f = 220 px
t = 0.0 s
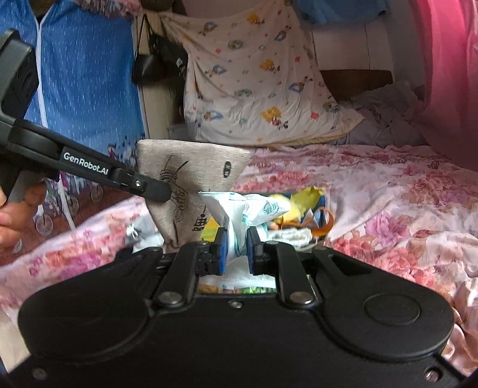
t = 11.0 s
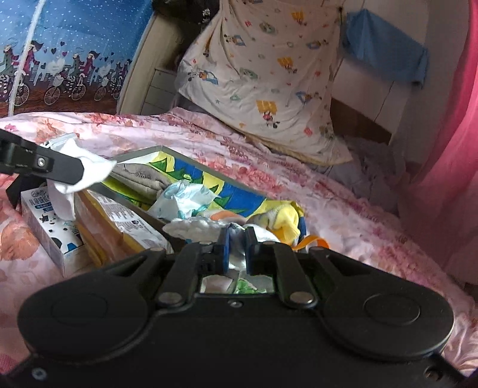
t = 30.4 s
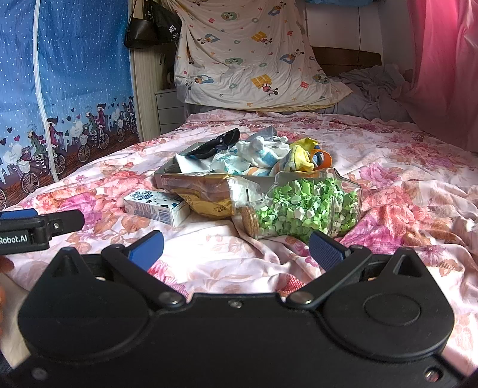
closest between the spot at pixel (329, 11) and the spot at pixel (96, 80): spot at pixel (96, 80)
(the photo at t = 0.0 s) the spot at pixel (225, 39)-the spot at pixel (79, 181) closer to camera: spot at pixel (79, 181)
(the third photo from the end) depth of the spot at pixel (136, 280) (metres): 0.06
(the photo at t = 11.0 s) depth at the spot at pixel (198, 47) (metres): 1.20
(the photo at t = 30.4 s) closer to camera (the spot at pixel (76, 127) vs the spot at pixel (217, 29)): spot at pixel (76, 127)
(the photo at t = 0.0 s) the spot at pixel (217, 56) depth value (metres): 1.57
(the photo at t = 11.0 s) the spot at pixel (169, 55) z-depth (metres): 1.45
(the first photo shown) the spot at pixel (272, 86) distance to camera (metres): 1.53
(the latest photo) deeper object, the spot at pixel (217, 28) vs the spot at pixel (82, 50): spot at pixel (217, 28)
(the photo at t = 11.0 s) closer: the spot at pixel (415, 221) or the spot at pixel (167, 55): spot at pixel (415, 221)
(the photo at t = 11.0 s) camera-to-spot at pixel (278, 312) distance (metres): 0.05
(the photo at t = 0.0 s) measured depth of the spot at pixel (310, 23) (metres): 1.48
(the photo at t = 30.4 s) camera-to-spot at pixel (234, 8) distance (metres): 1.35
